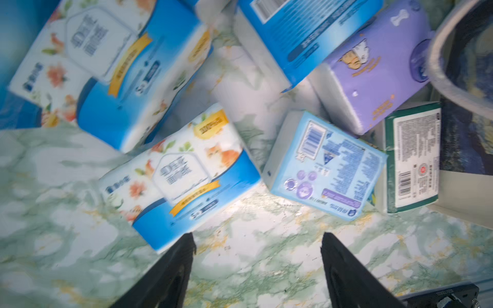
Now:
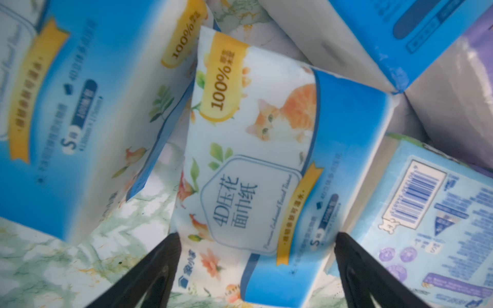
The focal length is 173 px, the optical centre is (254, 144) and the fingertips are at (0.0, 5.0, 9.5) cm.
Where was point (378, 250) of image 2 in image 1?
[296, 172]
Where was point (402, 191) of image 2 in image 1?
[306, 137]
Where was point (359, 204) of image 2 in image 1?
[287, 147]
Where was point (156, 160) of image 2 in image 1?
[165, 121]
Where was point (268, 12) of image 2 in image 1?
[239, 40]
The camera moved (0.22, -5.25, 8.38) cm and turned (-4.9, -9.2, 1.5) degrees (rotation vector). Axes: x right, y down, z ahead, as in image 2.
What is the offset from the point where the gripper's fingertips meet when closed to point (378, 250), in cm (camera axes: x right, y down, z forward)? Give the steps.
Match in image 1: (296, 172)
Lens distortion: small
Corrected for the turn = (296, 172) rotated by (4.9, 9.2, -1.5) degrees = (327, 157)
Shift in y = 157 - 250 = -93 px
Pixels from centre = 157 - 144 = 13 px
Depth = (focal length · move down - pixels from centre · move ahead) / shift = (173 · (-5.25) - 13 · 8.38) / (-93) = (-908.25 - 108.94) / (-93) = -1017.19 / (-93) = 10.9 cm
Right of the camera ≈ 7.8 cm
Down from the camera ≈ 6.2 cm
From the fingertips = (right, down, depth) - fingertips = (7.8, 6.2, 10.9) - (0.0, 5.0, 9.5) = (7.8, 1.2, 1.4) cm
Between the fingers? no
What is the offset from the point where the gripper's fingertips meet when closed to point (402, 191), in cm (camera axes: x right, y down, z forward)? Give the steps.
Match in image 1: (306, 137)
Lens distortion: small
Corrected for the turn = (306, 137) rotated by (4.9, 9.2, -1.5) degrees = (338, 119)
Shift in y = 119 - 191 = -72 px
Pixels from centre = 119 - 144 = -25 px
Depth = (focal length · move down - pixels from centre · move ahead) / shift = (173 · (-5.25) - (-25) · 8.38) / (-72) = (-908.25 - (-209.5)) / (-72) = -698.75 / (-72) = 9.7 cm
Right of the camera = (x - centre x) · depth / focal length = (402 - 254) · 9.7 / 173 = 8.3 cm
Down from the camera = (y - centre y) · depth / focal length = (191 - 144) · 9.7 / 173 = 2.6 cm
From the fingertips = (right, down, depth) - fingertips = (8.3, 2.6, 9.7) - (0.0, 5.0, 9.5) = (8.3, -2.4, 0.2) cm
Between the fingers? no
